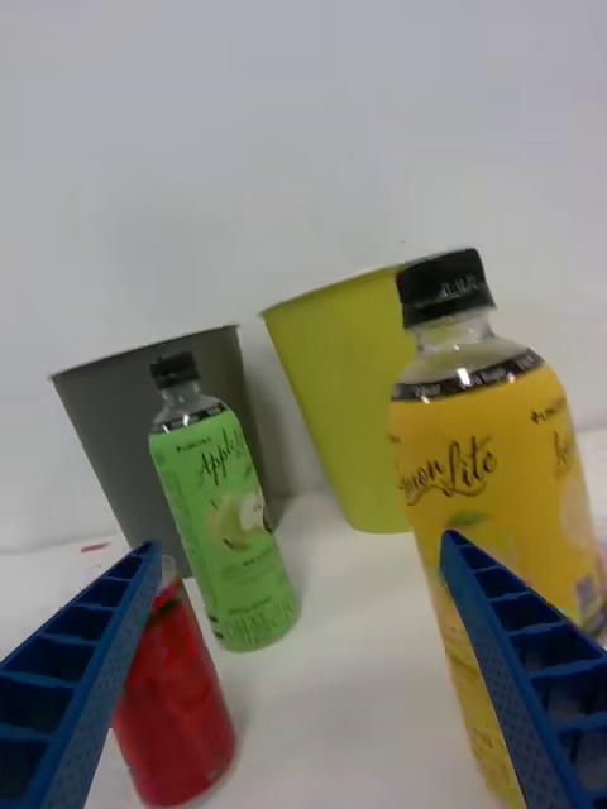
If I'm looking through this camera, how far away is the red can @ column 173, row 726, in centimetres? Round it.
23 centimetres

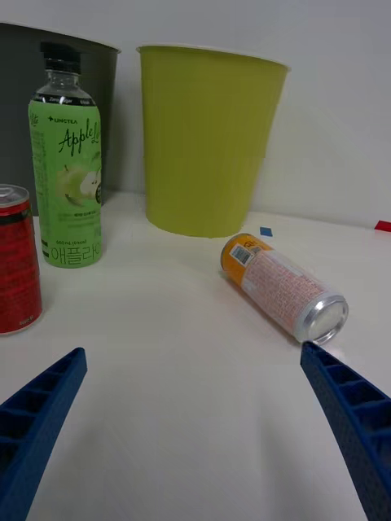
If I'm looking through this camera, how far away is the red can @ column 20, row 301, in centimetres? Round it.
24 centimetres

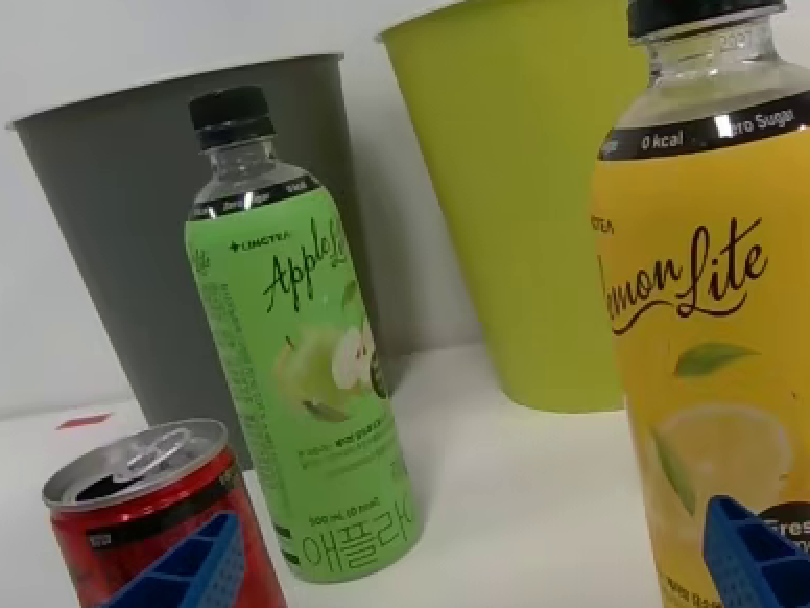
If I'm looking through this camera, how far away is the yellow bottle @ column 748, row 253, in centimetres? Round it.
15 centimetres

